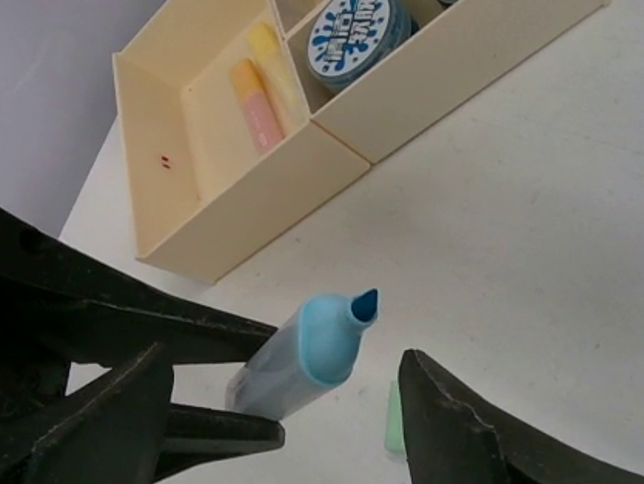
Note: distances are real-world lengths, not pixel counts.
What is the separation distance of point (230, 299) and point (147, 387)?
13.44 inches

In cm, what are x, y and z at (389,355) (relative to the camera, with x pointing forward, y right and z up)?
(36.4, 4.1, -6.9)

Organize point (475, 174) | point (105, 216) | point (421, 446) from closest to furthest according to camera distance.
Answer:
point (421, 446) → point (475, 174) → point (105, 216)

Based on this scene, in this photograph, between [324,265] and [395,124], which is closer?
[395,124]

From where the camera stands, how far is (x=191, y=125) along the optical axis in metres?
0.565

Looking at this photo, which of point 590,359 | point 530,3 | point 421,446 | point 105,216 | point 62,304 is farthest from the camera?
point 105,216

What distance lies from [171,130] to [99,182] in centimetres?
15.1

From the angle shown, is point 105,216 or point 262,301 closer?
point 262,301

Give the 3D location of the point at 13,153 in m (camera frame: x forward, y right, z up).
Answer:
(0.658, -0.337, 0.096)

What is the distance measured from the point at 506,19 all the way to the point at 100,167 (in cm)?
46.9

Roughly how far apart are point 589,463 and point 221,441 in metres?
0.109

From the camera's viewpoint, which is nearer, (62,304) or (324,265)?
(62,304)

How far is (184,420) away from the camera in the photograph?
6.23 inches

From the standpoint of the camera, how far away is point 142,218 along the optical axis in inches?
17.94

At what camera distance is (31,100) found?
2.144ft

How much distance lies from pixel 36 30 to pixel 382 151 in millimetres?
436

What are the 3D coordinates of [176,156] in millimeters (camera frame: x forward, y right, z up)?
(533, -127, 74)

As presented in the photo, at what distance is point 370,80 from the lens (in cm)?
35.0

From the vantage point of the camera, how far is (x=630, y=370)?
28.1cm

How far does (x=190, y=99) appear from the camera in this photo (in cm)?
58.1

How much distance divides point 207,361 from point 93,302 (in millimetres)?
45

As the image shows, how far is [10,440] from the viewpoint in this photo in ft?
0.282

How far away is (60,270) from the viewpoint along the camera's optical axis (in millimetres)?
159
